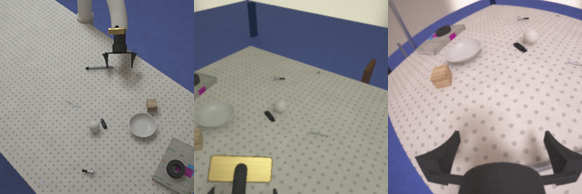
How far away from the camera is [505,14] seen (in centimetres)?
51.6

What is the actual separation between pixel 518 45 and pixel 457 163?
31.2 cm

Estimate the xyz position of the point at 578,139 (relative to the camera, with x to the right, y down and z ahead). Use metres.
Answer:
(0.148, 0.069, 0.164)

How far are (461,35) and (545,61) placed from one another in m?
0.33

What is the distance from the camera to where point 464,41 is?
37.8 centimetres

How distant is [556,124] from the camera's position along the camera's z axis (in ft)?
0.63

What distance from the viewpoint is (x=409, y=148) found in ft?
0.76

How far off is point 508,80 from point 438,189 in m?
0.25

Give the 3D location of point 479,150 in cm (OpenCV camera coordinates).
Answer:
(-1.0, 8.6, 19.9)

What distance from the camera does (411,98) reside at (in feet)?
1.04

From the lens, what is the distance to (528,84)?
0.25 metres

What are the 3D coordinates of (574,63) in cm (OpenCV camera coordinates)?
(20.7, -8.2, 25.3)

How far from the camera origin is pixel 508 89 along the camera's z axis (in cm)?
25.8

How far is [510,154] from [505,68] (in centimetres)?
18.8

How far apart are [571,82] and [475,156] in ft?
0.77

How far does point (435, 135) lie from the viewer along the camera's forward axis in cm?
23.6

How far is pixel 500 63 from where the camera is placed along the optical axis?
1.012 ft
